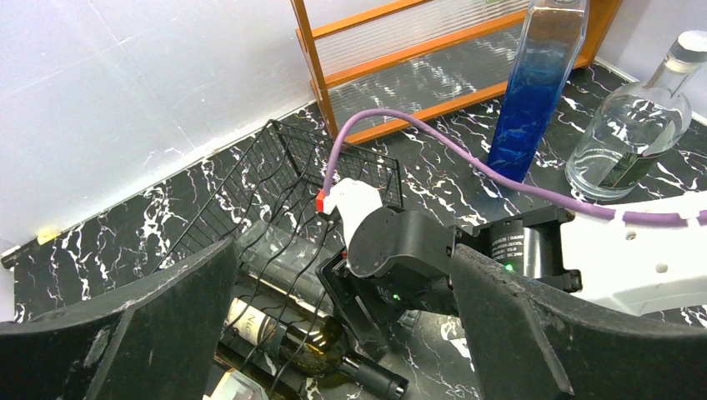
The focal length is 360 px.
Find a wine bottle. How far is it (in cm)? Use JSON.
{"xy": [325, 357], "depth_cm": 40.7}
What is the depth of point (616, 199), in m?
0.519
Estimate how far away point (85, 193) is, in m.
0.653
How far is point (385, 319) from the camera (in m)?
0.381
